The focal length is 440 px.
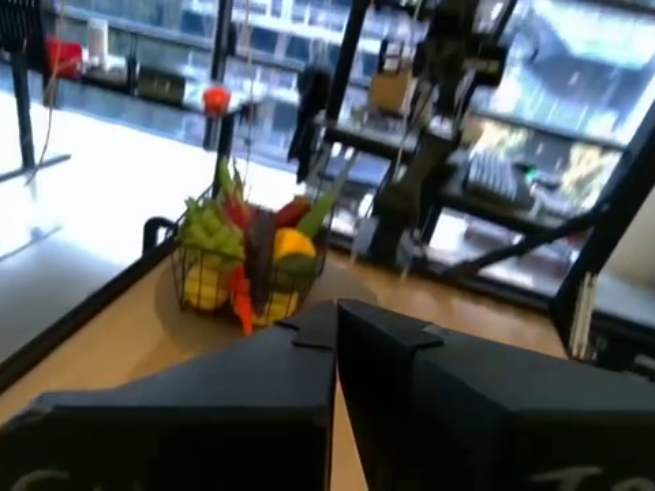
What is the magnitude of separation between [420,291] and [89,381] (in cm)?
60.7

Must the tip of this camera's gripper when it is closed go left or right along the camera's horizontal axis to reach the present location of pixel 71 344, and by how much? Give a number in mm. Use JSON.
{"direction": "left", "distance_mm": 328}

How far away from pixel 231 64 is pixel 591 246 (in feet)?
10.88

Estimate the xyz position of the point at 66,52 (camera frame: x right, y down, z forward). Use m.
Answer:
(-1.404, -1.038, 2.259)

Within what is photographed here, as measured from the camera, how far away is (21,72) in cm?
249.9

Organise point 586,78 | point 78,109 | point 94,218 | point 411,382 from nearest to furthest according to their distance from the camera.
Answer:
point 411,382, point 94,218, point 586,78, point 78,109

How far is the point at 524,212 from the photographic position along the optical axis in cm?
123.7

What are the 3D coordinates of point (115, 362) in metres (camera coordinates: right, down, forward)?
(-0.266, 0.146, 0.529)

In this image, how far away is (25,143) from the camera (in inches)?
113.08

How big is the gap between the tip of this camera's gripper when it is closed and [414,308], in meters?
0.73

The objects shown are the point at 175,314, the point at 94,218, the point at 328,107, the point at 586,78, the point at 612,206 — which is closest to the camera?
the point at 175,314

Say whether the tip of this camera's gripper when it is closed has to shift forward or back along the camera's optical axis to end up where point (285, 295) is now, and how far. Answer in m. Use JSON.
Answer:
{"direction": "forward", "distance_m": 0.525}

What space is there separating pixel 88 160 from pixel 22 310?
1960mm

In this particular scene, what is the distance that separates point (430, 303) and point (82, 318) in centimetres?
59.2

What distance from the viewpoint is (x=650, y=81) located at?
3.14 meters

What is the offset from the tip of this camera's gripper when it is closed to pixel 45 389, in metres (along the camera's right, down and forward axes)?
(-0.315, 0.140, 0.353)

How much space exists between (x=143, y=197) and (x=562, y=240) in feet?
8.79

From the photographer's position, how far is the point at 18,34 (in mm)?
2195

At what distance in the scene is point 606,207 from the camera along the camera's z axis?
2.621ft

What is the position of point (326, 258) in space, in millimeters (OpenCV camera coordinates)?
(-4, 27, 908)

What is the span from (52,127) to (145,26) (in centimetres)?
121.0

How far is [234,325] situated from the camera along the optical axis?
651 mm

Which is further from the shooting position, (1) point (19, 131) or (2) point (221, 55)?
(2) point (221, 55)

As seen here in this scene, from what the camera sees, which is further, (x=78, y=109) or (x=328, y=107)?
(x=78, y=109)

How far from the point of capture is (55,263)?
6.667 feet

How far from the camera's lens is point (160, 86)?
2108mm

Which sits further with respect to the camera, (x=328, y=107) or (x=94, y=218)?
(x=94, y=218)
